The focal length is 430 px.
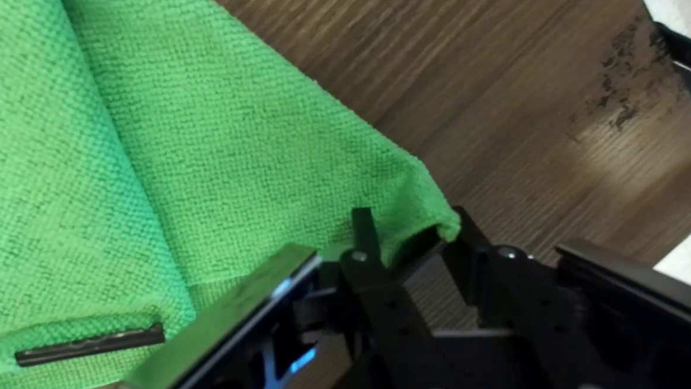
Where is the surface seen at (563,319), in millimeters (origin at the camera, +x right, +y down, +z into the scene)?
(47, 27, 94)

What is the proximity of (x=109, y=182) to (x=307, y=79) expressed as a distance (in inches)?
2.94

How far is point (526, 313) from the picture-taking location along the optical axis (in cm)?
9.6

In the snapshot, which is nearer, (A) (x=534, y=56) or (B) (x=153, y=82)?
(B) (x=153, y=82)

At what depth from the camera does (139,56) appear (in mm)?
139

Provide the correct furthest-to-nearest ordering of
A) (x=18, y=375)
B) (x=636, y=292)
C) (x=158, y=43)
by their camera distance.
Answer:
(x=18, y=375) → (x=158, y=43) → (x=636, y=292)

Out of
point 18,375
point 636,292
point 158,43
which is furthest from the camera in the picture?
point 18,375

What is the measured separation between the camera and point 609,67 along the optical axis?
18.8 cm

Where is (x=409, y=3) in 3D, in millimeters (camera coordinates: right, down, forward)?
(24, -71, 159)

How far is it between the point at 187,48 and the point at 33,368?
0.137m

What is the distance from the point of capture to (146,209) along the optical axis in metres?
0.150

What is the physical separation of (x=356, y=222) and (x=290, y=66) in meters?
0.060

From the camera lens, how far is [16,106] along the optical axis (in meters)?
0.125

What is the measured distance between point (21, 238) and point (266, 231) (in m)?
0.080

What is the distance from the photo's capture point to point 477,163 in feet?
0.623

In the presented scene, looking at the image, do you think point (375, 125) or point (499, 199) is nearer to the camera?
point (375, 125)

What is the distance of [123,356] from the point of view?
0.570 ft

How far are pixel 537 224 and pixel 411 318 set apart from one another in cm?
13.9

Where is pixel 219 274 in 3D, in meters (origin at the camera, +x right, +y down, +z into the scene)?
(-0.050, 0.032, 0.170)

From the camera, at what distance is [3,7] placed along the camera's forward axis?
11.4 cm

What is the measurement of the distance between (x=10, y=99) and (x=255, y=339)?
0.329 feet

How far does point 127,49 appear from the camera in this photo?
0.137m

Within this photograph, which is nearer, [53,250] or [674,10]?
[53,250]
